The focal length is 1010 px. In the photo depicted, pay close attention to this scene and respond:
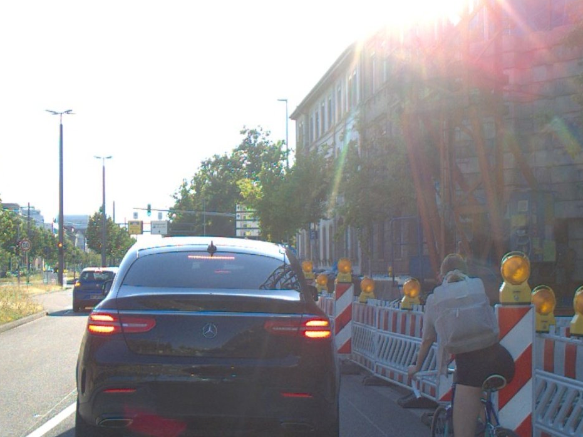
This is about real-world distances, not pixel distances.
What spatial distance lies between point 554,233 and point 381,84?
32827 mm

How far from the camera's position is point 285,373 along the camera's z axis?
22.7 ft

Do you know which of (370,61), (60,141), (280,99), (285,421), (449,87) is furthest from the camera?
(60,141)

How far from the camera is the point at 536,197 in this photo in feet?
50.1

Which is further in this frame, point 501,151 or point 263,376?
point 501,151

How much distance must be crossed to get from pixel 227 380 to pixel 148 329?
25.4 inches

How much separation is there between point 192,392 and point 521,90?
12054 millimetres

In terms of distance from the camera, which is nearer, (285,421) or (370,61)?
(285,421)

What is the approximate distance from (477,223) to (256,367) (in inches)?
387

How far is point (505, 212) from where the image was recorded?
15.8 metres

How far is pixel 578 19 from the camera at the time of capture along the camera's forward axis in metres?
12.7

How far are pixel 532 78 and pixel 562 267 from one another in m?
3.16

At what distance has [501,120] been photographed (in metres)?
15.4

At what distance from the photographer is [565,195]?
16.8m

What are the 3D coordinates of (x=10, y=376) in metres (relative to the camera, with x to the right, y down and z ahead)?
(-3.81, 2.04, 13.44)

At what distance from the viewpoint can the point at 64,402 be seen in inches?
436

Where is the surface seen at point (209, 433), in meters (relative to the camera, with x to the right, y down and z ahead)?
(-0.59, 1.48, 7.23)

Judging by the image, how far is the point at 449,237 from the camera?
641 inches

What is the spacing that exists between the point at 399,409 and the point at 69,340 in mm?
10950

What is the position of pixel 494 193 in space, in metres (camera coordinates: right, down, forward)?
(3.00, -0.34, 15.23)

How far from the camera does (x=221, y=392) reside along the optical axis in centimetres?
687

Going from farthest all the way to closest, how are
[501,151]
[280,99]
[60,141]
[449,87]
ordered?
[60,141], [280,99], [501,151], [449,87]

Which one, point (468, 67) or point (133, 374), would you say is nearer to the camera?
point (133, 374)
